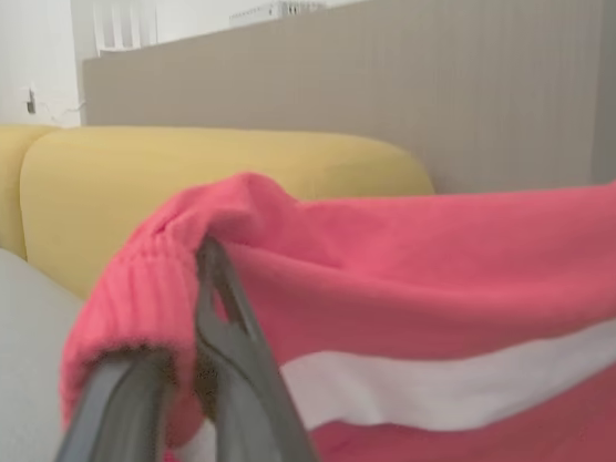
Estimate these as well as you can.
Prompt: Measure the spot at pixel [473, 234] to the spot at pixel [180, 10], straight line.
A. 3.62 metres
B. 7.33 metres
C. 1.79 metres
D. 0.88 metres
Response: C

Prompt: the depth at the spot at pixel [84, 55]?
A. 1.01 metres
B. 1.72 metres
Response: B

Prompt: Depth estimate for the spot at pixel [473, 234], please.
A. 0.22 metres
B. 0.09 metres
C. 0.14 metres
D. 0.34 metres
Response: C

